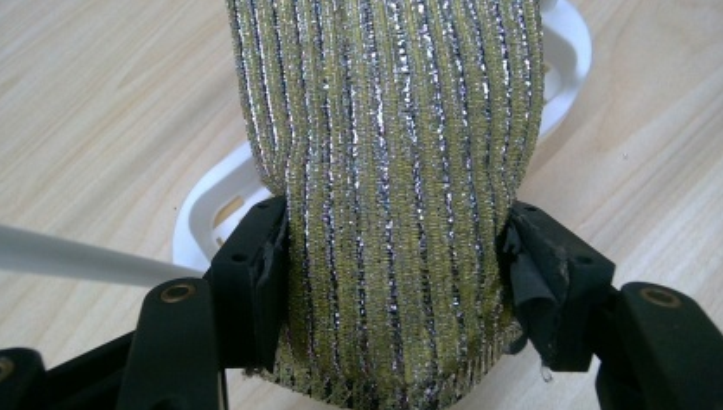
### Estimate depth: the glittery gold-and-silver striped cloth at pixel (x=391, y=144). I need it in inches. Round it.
Close to 3 inches.

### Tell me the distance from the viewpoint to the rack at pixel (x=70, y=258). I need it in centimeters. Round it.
Around 7 centimeters.

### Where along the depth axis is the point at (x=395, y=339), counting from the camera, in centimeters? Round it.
It's 8 centimeters away.

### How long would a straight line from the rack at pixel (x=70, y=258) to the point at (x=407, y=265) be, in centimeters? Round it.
Just about 7 centimeters.

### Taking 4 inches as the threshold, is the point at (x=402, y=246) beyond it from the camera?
No.

